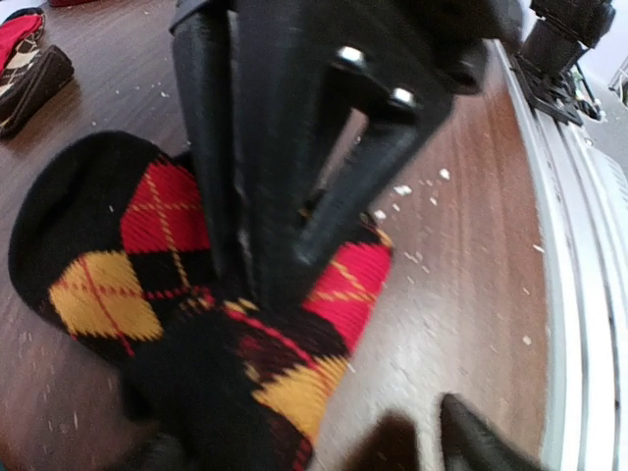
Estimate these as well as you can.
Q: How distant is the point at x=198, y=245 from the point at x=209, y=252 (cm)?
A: 0.5 cm
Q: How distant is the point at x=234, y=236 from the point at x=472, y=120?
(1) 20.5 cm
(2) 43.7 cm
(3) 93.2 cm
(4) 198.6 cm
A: 1
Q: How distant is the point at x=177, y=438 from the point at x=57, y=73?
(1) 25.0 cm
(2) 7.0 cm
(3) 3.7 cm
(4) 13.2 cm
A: 1
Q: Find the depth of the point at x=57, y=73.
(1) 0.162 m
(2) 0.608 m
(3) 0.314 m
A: 1
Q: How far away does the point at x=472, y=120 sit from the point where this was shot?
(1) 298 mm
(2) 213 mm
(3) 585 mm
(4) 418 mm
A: 2
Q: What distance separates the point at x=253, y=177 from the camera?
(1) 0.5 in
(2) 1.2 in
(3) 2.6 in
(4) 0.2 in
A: 3
